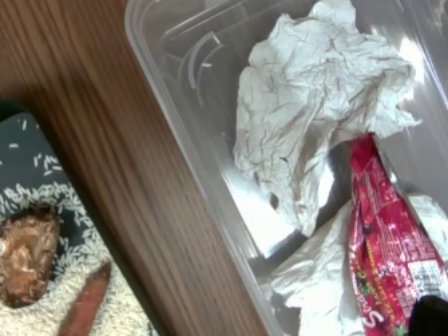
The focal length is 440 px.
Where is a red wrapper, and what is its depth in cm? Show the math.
Pixel: (399, 273)
Opposite edges: (349, 250), (424, 232)
Size in the image = √((424 - 349)² + (250 - 232)²) = 77 px
True size ≈ 4.7 cm
Depth = focal length × true size / size in the image = 440 × 4.7 / 77 = 26.9 cm
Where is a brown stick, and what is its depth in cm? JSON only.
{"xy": [82, 316], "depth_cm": 29.2}
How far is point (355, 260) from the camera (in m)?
0.275
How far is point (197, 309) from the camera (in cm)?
31.6
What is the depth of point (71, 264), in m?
0.303
